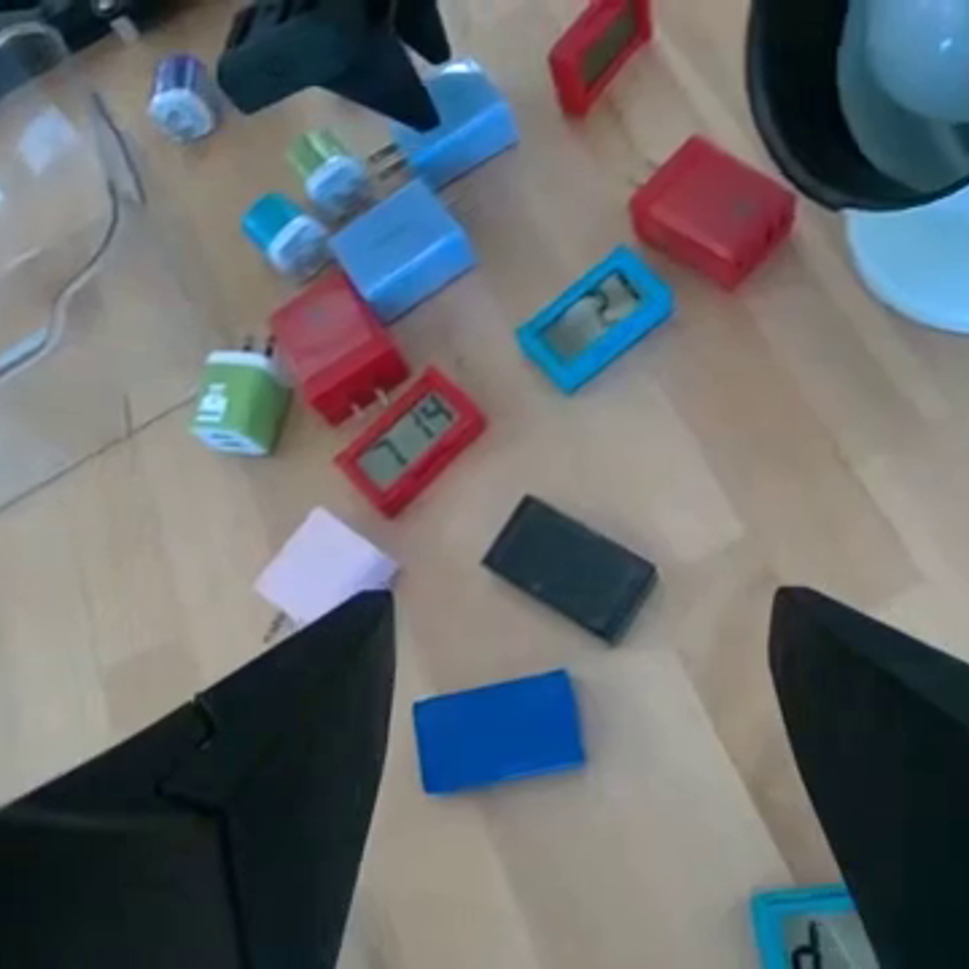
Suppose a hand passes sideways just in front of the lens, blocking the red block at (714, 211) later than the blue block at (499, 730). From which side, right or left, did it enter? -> Left
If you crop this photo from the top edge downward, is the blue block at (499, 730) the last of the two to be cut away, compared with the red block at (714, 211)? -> Yes
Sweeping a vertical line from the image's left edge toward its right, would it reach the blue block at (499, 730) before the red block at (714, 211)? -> Yes
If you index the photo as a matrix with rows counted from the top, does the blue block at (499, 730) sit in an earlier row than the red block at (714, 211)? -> No
